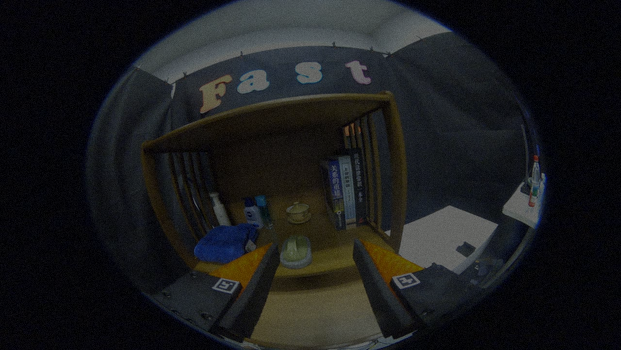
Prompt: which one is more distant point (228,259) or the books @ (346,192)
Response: the books @ (346,192)

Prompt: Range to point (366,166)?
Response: approximately 0.451 m

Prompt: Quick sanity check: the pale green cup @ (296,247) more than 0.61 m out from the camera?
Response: no

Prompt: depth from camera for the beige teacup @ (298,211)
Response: approximately 0.580 m

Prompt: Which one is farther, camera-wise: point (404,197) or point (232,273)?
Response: point (404,197)

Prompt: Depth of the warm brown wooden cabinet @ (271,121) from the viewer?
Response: approximately 0.361 m

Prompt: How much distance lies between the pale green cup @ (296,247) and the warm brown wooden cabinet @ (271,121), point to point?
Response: approximately 0.363 m

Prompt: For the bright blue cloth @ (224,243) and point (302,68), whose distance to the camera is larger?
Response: point (302,68)

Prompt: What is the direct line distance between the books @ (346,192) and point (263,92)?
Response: approximately 0.989 m

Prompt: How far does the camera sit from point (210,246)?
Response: approximately 0.343 m

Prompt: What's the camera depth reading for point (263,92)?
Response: approximately 0.915 m

